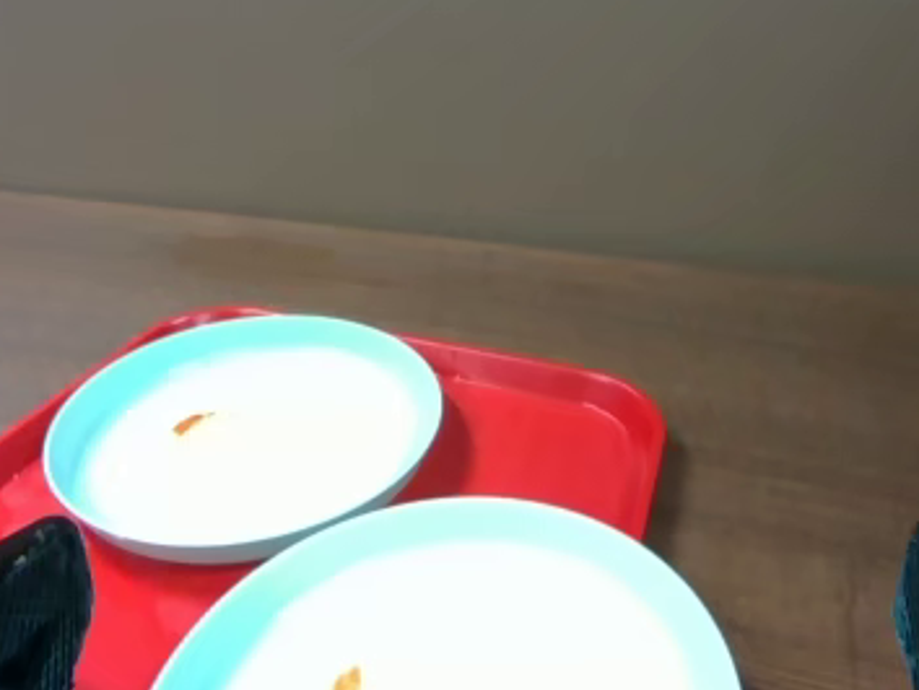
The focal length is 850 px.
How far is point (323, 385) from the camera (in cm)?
46.6
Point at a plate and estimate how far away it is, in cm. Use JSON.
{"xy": [468, 608], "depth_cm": 32.2}
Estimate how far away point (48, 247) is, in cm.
64.0
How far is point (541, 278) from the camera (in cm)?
60.1
